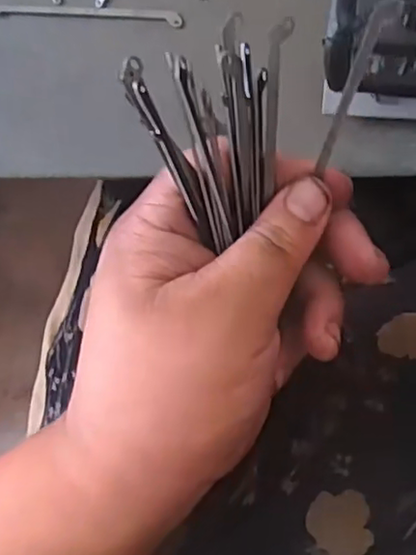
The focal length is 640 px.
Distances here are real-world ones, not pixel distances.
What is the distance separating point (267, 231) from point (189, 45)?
0.15 meters

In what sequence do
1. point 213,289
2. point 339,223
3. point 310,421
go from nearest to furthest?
point 213,289, point 339,223, point 310,421

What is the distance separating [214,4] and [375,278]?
16.8 centimetres

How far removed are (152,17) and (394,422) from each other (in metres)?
0.22

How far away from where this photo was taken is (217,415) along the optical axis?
19.1cm

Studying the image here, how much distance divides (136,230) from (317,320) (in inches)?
2.61

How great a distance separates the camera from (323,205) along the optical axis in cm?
20.7

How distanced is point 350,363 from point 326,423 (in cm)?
2.9

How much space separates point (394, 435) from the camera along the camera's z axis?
231 mm

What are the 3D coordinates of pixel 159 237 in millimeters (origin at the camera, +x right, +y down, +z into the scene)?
(-15, -13, 200)

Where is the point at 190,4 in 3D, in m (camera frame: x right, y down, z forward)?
(-0.008, -0.133, 0.302)

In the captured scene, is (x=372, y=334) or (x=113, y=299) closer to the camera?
(x=113, y=299)

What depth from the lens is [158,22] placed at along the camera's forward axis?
0.31 meters

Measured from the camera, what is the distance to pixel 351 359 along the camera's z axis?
25.7cm

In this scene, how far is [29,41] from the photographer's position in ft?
1.03

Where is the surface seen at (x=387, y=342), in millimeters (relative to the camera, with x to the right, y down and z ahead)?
(73, 26, 263)

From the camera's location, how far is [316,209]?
20.6cm

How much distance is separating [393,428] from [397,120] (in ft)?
0.43

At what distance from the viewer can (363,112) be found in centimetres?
27.6

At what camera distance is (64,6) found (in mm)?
313

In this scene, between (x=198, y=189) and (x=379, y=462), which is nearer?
(x=198, y=189)

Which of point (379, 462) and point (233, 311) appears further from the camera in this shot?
point (379, 462)

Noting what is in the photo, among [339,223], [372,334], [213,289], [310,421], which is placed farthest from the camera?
[372,334]
